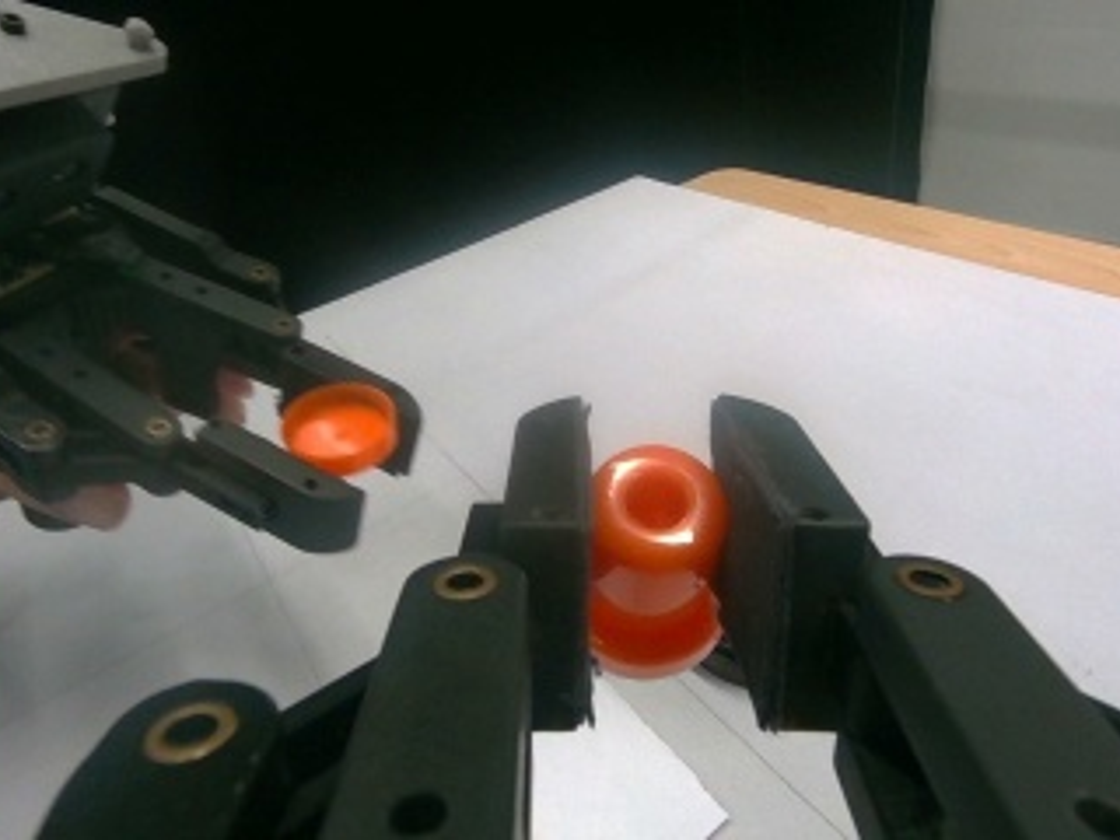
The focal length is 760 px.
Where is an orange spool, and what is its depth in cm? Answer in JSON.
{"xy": [659, 495], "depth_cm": 9.5}
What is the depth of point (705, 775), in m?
0.211
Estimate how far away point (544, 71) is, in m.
0.815
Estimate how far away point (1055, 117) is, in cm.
145.0
